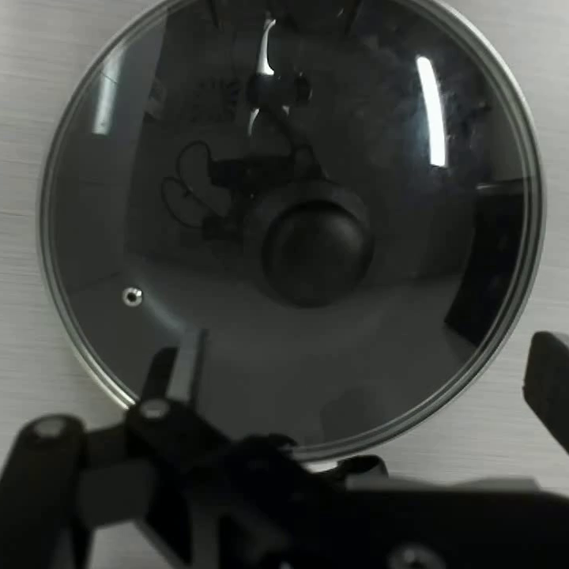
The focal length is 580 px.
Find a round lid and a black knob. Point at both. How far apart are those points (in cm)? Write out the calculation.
Round lid: at (292, 212), depth: about 26.1 cm
Black knob: at (317, 243), depth: about 25.7 cm
Offset in the image plane: about 1.8 cm
Depth offset = 26.1 - 25.7 = 0.4 cm
Total distance = sqrt(offset in the image plane^2 + depth offset^2) = sqrt(1.8^2 + 0.4^2) = 1.8 cm
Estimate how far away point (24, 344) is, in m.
0.41
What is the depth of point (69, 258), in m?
0.29
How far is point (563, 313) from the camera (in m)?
0.44
